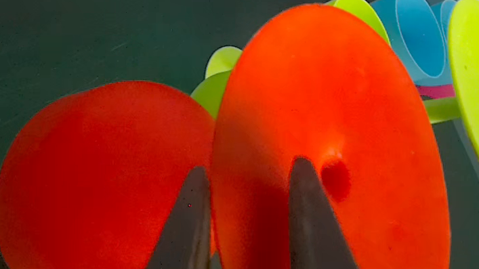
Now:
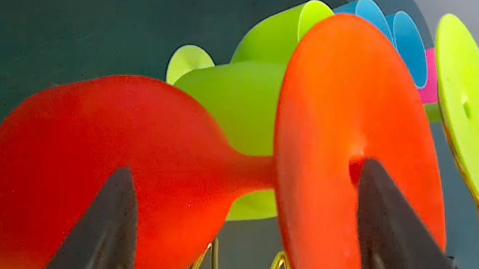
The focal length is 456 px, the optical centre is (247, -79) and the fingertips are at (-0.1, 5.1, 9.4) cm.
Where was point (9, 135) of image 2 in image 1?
[25, 145]
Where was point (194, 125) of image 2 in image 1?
[193, 130]
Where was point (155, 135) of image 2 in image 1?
[155, 141]
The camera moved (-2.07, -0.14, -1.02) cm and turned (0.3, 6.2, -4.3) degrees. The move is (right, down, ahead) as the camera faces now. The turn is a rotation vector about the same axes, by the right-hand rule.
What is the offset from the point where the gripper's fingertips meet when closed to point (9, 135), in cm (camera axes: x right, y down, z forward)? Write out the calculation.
In image 1: (25, 145)
Lens distortion: small
With the camera's turn undone = (25, 145) rotated by (-0.3, -6.2, 4.3) degrees = (-58, 142)
Parallax in x = -58 - 9 = -67 px
Pixels from centre = -58 - 247 = -305 px
Depth = (focal length × move right - pixels from centre × move ahead) / parallax = (456 × (-2.07) - (-305) × (-1.02)) / (-67) = (-943.92 - 311.1) / (-67) = -1255.02 / (-67) = 18.7 cm
Right of the camera ≈ -9.7 cm
Down from the camera ≈ 8.1 cm
From the fingertips = (right, down, depth) - fingertips = (-9.7, 8.1, 18.7) - (-0.1, 5.1, 9.4) = (-9.6, 3.0, 9.3) cm
Would closing now pinch that exact spot? no
